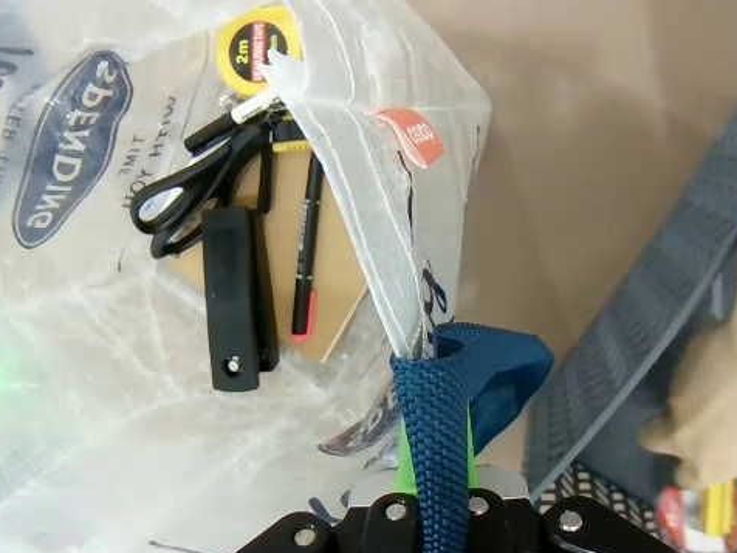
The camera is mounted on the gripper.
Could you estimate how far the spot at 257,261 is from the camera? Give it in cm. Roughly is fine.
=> It's 36 cm away.
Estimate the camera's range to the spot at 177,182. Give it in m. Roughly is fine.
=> Roughly 0.34 m from the viewpoint.
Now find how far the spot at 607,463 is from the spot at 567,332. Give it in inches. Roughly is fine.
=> 4 in or so.
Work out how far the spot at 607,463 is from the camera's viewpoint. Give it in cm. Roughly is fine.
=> 37 cm, roughly.
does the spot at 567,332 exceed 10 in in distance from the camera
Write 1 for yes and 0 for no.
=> 1
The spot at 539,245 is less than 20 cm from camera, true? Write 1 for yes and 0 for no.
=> 0
